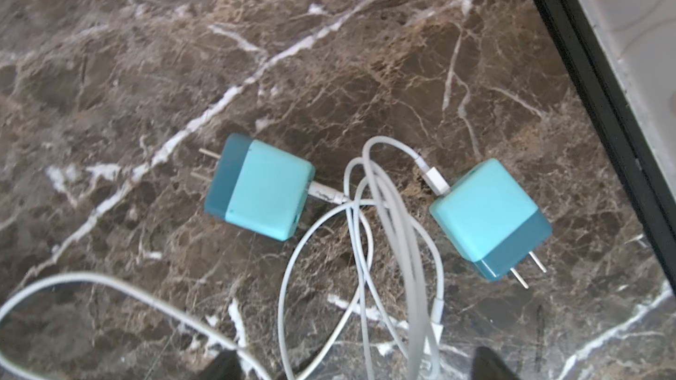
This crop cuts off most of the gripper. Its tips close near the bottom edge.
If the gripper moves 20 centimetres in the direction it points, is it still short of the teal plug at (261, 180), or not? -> no
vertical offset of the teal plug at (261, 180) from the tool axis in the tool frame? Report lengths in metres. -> up by 0.020 metres
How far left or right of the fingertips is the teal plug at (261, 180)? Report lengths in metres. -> left by 0.048 metres
